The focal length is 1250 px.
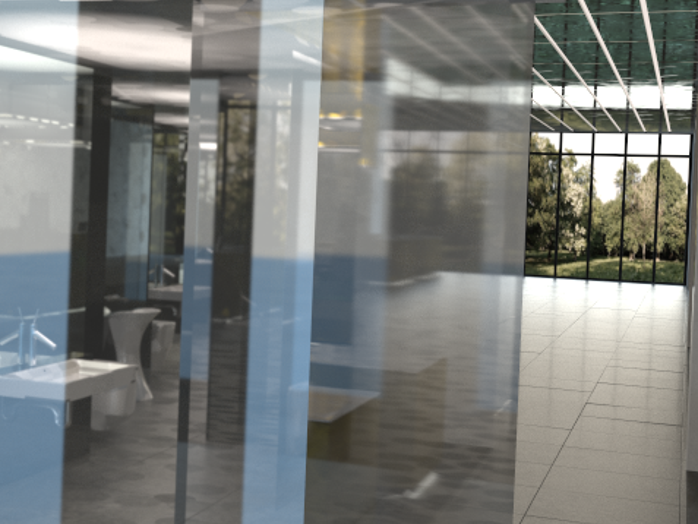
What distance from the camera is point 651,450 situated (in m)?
15.0

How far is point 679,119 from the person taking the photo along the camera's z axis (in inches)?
1754

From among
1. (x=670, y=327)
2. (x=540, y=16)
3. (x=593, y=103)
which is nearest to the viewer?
(x=540, y=16)

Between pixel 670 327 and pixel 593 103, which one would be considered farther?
pixel 593 103

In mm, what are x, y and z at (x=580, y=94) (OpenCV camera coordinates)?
(6119, -4636, 36195)

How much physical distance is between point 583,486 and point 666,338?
16.8 m

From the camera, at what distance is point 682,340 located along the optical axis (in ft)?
94.2

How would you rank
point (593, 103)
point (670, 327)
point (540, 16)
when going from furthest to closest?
point (593, 103) → point (670, 327) → point (540, 16)

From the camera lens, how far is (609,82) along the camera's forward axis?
32.9 metres

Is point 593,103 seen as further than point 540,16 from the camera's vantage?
Yes

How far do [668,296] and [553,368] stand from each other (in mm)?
23373

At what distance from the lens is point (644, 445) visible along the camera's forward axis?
50.0 ft

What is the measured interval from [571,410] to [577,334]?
11309mm

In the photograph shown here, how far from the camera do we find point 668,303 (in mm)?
40709

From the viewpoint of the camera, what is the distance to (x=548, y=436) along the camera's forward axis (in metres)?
15.3

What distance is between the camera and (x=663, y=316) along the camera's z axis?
35.2m

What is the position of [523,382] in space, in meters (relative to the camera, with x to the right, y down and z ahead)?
(2.51, 1.82, 20.03)

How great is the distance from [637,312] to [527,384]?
17.1m

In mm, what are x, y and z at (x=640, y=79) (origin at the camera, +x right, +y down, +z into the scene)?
(6795, -4430, 32085)

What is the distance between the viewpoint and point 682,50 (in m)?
26.3

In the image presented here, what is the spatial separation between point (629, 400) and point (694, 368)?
16.6 ft

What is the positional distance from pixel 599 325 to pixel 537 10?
11.7 metres
